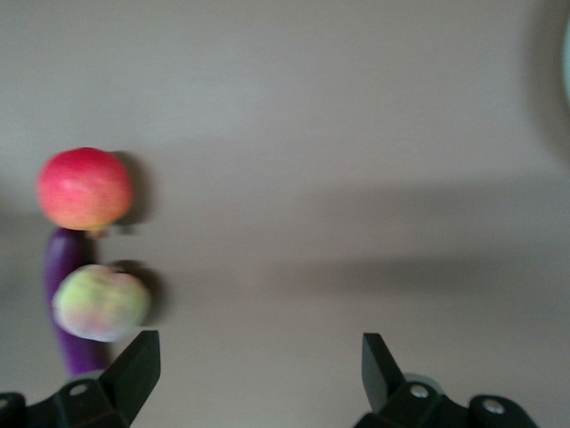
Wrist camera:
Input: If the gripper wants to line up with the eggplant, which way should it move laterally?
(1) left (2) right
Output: 1
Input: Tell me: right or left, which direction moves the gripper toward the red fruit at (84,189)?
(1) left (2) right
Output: 1
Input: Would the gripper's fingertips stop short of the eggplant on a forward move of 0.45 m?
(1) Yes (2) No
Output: 2
